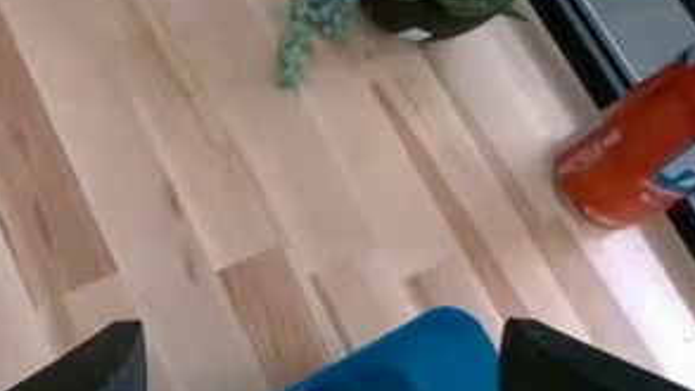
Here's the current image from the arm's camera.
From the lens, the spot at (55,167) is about 376 mm away.
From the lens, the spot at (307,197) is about 418 mm away.
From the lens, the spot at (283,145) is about 426 mm away.
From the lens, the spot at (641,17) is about 1828 mm away.
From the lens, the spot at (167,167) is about 397 mm away.
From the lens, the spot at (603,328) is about 450 mm away.
